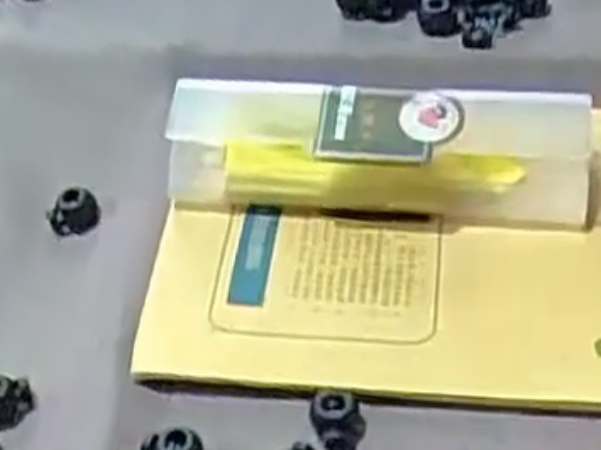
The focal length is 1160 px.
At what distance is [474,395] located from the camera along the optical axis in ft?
1.236

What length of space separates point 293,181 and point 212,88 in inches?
1.90

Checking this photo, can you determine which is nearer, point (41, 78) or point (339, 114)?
point (339, 114)

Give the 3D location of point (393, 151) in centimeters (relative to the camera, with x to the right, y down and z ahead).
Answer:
(3.3, -2.6, 40.9)

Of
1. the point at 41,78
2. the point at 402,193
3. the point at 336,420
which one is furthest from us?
the point at 41,78

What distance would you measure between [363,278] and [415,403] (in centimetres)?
5.2

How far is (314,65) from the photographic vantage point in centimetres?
47.1

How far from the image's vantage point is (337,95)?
1.399 ft

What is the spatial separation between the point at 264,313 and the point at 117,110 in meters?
0.134

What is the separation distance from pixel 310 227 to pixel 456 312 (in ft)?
0.206

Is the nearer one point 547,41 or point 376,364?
point 376,364

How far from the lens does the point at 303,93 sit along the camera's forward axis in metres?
0.428

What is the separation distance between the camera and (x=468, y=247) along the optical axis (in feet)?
1.359

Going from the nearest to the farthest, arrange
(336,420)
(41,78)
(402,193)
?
1. (336,420)
2. (402,193)
3. (41,78)

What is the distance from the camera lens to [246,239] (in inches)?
16.90

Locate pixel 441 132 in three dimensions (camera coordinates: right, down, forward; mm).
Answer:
(50, -33, 410)

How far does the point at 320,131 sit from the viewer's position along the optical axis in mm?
419

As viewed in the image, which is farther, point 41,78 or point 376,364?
point 41,78

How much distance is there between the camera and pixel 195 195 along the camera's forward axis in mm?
436

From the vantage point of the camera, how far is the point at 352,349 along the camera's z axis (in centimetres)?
38.9

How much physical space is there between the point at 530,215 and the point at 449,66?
8.7 cm

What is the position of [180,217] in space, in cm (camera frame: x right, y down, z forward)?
(-4.5, -0.3, 43.7)

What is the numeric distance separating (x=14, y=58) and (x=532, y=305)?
246mm
